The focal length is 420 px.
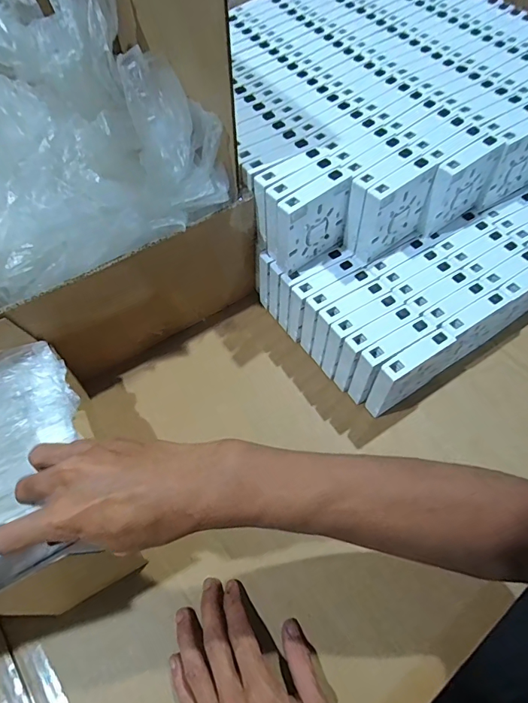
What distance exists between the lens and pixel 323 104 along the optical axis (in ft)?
1.654

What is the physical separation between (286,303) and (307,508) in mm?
283

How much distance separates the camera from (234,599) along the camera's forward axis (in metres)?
0.361

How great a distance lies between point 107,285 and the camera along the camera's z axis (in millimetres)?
449

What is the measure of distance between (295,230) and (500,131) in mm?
258

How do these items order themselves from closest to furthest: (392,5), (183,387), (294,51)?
(183,387) → (294,51) → (392,5)

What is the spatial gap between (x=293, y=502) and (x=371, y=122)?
1.409ft

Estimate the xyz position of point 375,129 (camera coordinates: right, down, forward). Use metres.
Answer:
(0.123, -0.245, 0.473)

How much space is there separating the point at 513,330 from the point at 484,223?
0.443 ft

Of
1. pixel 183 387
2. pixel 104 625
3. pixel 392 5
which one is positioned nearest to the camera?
pixel 104 625

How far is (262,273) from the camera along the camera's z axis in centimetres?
51.4

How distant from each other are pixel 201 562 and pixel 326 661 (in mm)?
136

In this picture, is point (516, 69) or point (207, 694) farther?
point (516, 69)

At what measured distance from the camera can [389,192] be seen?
42.2 centimetres

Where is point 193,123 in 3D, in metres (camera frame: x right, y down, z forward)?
(-0.072, -0.232, 0.434)

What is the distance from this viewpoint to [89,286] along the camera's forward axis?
0.436 metres

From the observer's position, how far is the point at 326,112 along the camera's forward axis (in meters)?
0.495

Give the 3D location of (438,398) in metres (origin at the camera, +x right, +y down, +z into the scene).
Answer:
(0.202, 0.055, 0.488)

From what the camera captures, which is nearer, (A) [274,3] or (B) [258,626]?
(B) [258,626]

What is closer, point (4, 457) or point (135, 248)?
point (4, 457)

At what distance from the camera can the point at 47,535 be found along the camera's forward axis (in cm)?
23.8

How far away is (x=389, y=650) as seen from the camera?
1.143ft

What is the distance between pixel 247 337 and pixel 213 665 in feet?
1.107
